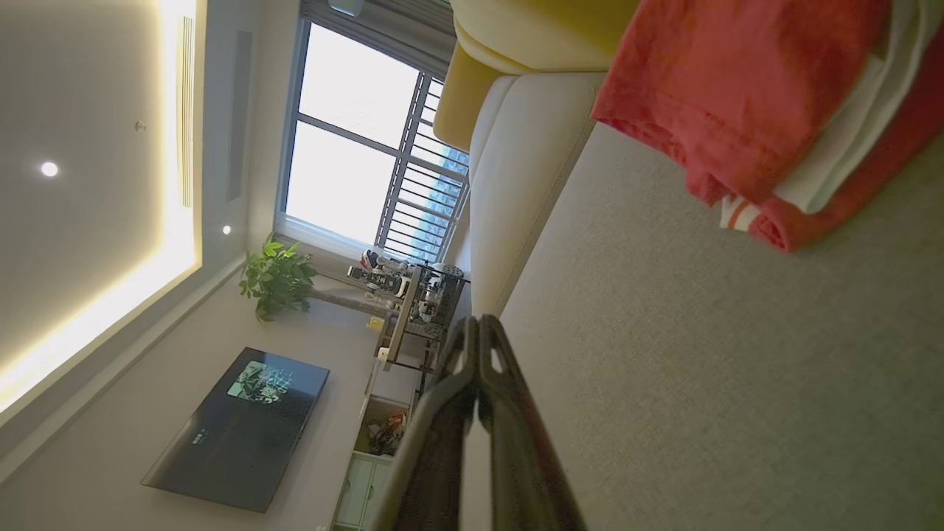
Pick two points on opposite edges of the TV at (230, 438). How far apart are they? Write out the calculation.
Actual size ≈ 101.3 cm
Endpoints: (203, 498), (269, 353)
Size in the image = sqrt((269 - 203)^2 + (498 - 353)^2) = 159 px
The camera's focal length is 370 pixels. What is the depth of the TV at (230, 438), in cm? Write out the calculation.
Distance = focal length * actual size / size in the image = 370 * 101.3 / 159 = 235.7 cm
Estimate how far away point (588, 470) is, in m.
0.22
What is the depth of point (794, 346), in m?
0.13
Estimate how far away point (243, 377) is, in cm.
264.8
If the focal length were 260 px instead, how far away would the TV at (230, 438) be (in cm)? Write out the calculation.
Distance = focal length * actual size / size in the image = 260 * 101.3 / 159 = 165.6 cm
